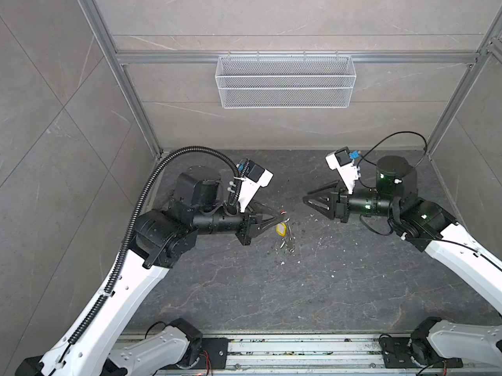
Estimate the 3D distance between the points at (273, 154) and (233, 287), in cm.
56.1
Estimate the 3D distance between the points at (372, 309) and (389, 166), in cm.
50.7
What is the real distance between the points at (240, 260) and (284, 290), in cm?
16.9
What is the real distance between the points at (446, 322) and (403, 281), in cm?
24.3
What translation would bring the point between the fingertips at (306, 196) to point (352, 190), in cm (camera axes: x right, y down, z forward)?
9.3, -1.7, -5.5
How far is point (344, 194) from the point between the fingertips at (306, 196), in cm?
11.0
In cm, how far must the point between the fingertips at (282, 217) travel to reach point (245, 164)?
15.5
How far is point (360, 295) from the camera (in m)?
0.853
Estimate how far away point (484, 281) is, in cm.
44.3
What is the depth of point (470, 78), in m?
0.978
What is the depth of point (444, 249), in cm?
47.9
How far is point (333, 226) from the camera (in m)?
1.000
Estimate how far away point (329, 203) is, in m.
0.602
